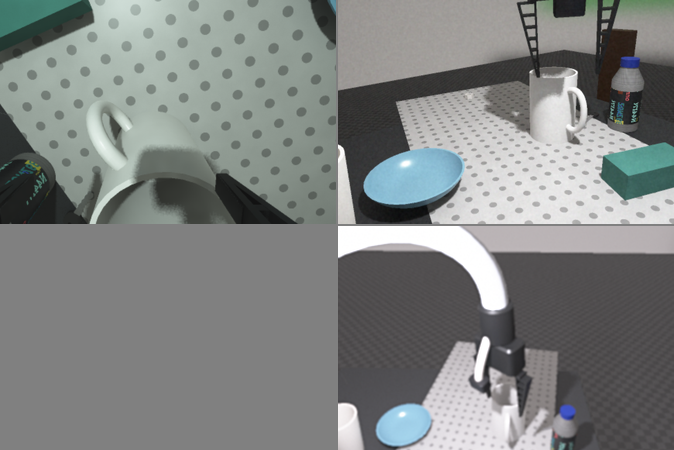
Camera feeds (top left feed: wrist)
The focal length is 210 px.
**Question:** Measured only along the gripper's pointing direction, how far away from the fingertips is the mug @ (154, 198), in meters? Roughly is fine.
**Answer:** 0.09 meters more.

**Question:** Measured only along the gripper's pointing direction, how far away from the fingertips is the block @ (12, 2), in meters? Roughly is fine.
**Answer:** 0.08 meters more.

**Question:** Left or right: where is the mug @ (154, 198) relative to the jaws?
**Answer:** For the mug @ (154, 198), it's right.

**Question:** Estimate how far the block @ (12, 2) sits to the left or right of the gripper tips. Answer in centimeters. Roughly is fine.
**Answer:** 9 centimeters left or so.

